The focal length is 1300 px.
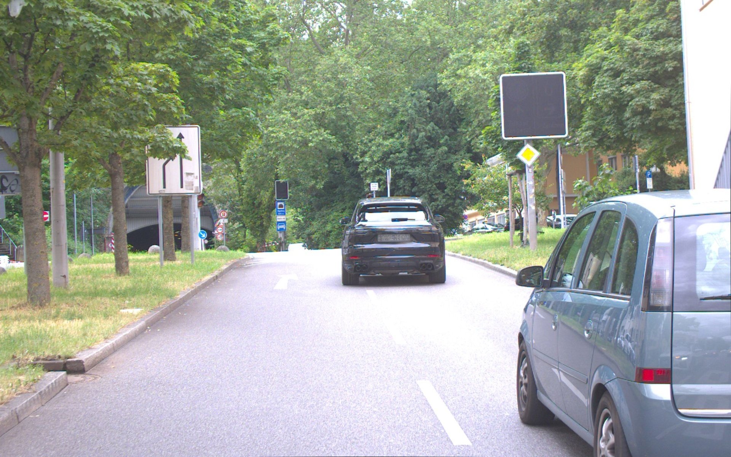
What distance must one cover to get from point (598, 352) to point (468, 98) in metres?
60.4

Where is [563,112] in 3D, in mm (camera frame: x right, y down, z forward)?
(4735, -2622, 30802)

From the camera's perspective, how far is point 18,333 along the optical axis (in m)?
14.6

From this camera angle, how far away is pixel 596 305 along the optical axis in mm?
7112

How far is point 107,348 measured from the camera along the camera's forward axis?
13013mm

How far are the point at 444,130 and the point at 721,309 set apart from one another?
2482 inches

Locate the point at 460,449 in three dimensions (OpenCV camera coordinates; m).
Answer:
(0.62, 1.44, 8.37)

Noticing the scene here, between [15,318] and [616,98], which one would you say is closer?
[15,318]

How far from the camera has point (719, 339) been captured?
17.8ft

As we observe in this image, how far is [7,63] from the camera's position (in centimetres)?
1971

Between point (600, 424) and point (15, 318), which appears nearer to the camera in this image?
point (600, 424)

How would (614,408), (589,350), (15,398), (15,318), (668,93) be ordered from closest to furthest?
1. (614,408)
2. (589,350)
3. (15,398)
4. (15,318)
5. (668,93)

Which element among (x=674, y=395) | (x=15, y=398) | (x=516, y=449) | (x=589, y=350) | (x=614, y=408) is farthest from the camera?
(x=15, y=398)

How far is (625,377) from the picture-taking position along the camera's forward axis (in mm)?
6130

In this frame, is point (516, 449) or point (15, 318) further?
point (15, 318)

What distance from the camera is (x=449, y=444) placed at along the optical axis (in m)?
8.38

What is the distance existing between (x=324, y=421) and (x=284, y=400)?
41.2 inches

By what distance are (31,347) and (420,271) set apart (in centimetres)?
1204

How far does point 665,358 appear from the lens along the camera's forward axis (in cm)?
563

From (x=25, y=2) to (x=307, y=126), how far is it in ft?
196

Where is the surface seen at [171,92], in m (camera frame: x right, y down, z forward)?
(-3.73, -2.53, 25.39)

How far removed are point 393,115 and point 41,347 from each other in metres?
61.6

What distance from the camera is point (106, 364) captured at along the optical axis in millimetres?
12507
